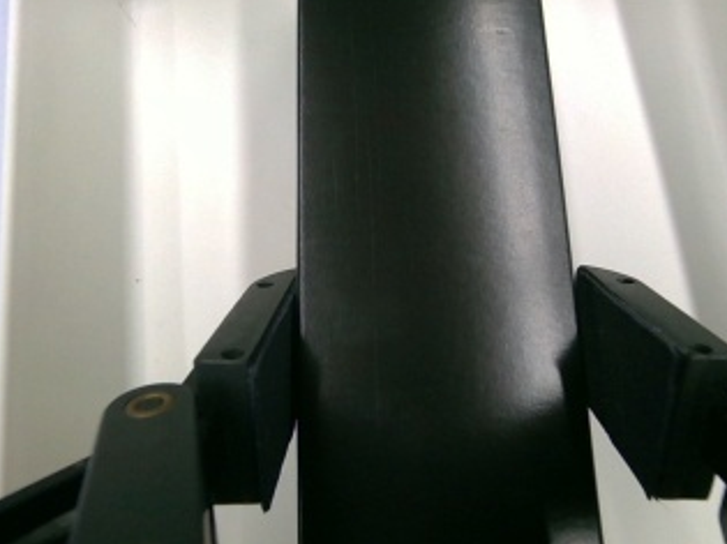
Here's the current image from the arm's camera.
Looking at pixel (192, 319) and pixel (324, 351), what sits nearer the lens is pixel (324, 351).
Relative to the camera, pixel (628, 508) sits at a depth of 136 mm.
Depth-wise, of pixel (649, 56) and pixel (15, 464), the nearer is pixel (15, 464).
